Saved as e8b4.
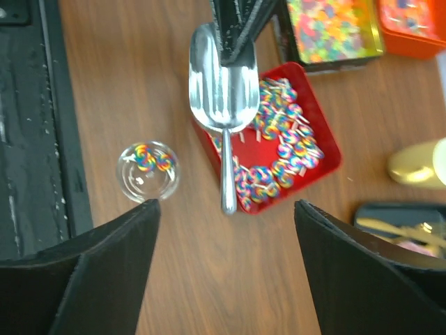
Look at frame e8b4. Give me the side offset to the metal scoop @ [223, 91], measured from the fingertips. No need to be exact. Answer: left by 3 millimetres
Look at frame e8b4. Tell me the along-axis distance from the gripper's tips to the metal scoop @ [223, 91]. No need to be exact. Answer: 119 millimetres
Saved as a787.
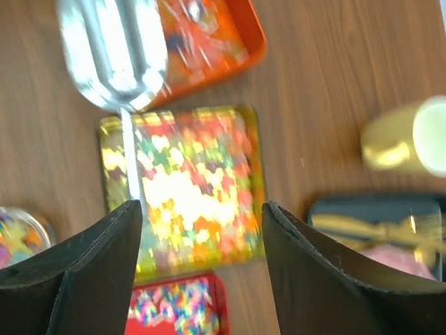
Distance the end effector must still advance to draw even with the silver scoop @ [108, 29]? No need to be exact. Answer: 125 millimetres
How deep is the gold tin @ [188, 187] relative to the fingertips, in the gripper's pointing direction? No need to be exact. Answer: 161 millimetres
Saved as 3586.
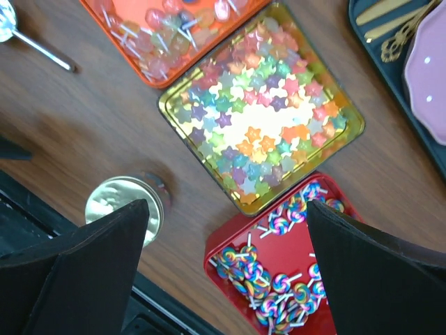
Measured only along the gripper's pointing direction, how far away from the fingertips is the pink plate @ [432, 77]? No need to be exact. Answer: 222 millimetres
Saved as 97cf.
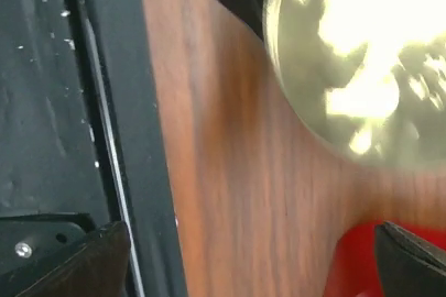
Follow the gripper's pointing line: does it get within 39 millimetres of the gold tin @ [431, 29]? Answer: no
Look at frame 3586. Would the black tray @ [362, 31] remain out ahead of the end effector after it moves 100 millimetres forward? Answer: yes
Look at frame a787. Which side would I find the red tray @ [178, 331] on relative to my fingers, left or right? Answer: left
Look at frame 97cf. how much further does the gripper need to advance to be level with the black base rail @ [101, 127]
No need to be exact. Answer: 75 millimetres
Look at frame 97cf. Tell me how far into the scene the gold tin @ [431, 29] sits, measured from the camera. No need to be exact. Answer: 113 millimetres
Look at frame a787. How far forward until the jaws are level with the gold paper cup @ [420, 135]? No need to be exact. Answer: 181 millimetres
